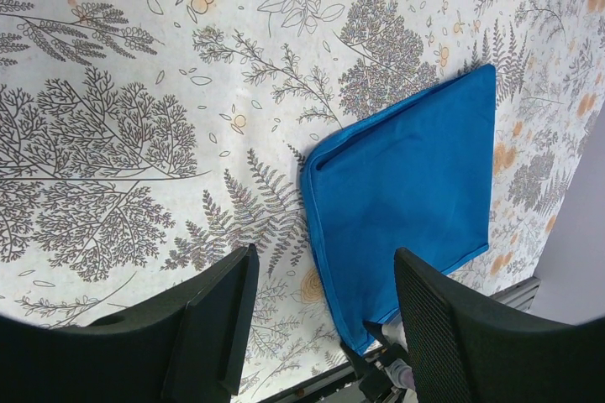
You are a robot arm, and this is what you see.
the blue cloth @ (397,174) lateral offset from jaws ... Right: 6.2 cm.
gripper advance to level with the blue cloth ... 14.5 cm.
